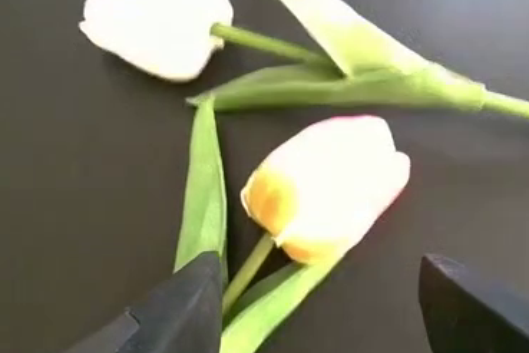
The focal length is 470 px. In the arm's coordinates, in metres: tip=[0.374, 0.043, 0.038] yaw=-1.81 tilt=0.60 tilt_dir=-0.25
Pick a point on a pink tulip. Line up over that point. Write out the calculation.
Pink tulip: pixel (329, 182)
Spot straight below the gripper: (326, 283)
Offset right in the picture ~ -0.001 m
Offset up in the picture ~ 0.025 m
Picture right, in the arm's axes = (cos(yaw), sin(yaw)) = (cos(-1.81), sin(-1.81)) = (-0.237, -0.972)
Picture up, in the arm's axes = (-sin(yaw), cos(yaw)) = (0.972, -0.237)
Move = offset right * picture right + offset up * picture up = -0.001 * (-0.237, -0.972) + 0.025 * (0.972, -0.237) = (0.025, -0.005) m
New position = tip + move = (0.374, 0.043) + (0.025, -0.005) = (0.399, 0.038) m
Length of the move = sqrt(0.025**2 + (-0.005)**2) = 0.025 m
Lined up already (within 0.02 m)? 0.025 >= 0.02, so no
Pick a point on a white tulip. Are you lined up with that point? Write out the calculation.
White tulip: pixel (159, 25)
Spot straight below the gripper: (326, 283)
Offset right in the picture ~ -0.053 m
Offset up in the picture ~ 0.079 m
Picture right, in the arm's axes = (cos(yaw), sin(yaw)) = (cos(-1.81), sin(-1.81)) = (-0.237, -0.972)
Picture up, in the arm's axes = (-sin(yaw), cos(yaw)) = (0.972, -0.237)
Move = offset right * picture right + offset up * picture up = -0.053 * (-0.237, -0.972) + 0.079 * (0.972, -0.237) = (0.089, 0.033) m
New position = tip + move = (0.374, 0.043) + (0.089, 0.033) = (0.463, 0.076) m
Length of the move = sqrt(0.089**2 + 0.033**2) = 0.095 m
Lined up (within 0.02 m)? 0.095 >= 0.02, so no
